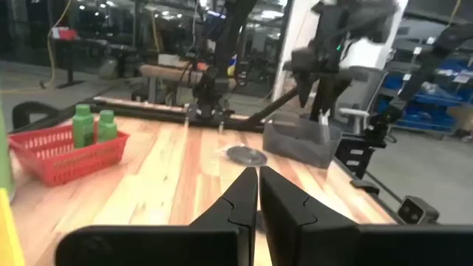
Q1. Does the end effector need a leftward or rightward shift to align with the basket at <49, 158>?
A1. left

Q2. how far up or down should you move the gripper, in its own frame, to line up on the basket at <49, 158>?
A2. down by 9.6 cm

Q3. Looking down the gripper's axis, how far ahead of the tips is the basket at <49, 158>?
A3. 21.8 cm

